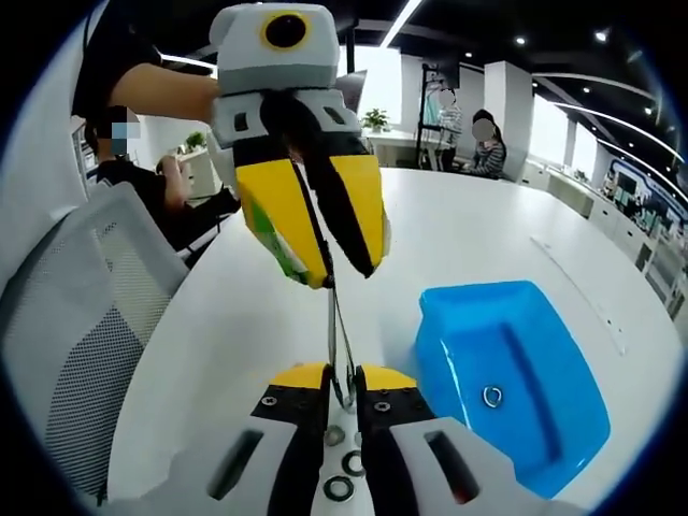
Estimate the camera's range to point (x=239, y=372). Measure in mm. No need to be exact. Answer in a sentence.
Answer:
Point (x=239, y=372) lies at roughly 150 mm from the camera.
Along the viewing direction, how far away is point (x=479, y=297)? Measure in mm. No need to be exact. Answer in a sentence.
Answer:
Point (x=479, y=297) sits 157 mm from the camera.
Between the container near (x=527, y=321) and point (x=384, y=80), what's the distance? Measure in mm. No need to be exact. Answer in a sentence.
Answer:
Taking depth into account, the container near (x=527, y=321) and point (x=384, y=80) are 4601 mm apart.
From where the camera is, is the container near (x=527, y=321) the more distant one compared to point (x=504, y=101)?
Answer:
No.
